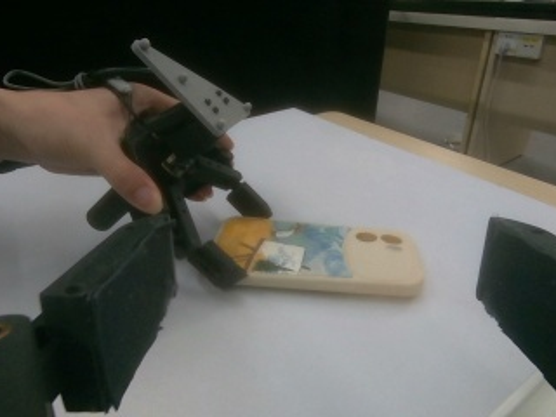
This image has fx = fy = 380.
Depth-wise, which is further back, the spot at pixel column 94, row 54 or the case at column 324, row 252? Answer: spot at pixel column 94, row 54
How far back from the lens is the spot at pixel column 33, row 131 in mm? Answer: 264
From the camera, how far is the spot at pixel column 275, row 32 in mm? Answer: 1453
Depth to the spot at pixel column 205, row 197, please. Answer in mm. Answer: 338
